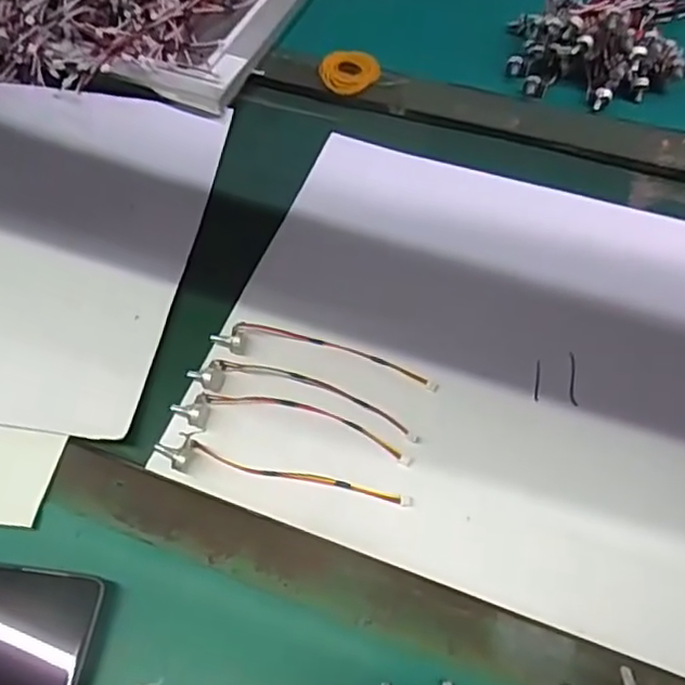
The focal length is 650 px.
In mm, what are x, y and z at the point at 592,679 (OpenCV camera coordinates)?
(135, 181, 349)

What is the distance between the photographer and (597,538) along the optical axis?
1.369 feet

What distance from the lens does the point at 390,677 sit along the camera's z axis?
359mm

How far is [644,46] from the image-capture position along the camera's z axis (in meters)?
0.600

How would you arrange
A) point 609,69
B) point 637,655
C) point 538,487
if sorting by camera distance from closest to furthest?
point 637,655 → point 538,487 → point 609,69

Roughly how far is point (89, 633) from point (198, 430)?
144 mm

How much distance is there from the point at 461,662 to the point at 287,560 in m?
0.115

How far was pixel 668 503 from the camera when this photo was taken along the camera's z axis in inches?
16.91

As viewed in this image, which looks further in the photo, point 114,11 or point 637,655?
point 114,11

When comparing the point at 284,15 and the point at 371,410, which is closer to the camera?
the point at 371,410

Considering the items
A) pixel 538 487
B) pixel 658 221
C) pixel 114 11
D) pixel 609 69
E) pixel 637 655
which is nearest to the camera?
pixel 637 655

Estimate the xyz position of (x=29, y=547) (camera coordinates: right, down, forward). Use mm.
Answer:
(-197, 129, 408)

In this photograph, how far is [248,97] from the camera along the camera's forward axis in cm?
64.9

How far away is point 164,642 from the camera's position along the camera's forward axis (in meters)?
0.377

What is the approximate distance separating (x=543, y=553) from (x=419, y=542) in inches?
3.11

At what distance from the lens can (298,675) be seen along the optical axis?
36.0 cm

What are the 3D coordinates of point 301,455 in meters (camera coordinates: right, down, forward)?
(-0.028, 0.078, 0.445)

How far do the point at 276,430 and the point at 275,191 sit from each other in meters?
0.235

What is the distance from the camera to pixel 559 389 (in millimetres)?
471

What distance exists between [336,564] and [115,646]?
0.451ft

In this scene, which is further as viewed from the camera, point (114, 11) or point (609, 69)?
point (114, 11)

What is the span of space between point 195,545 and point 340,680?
12.1cm

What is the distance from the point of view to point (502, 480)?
0.437m
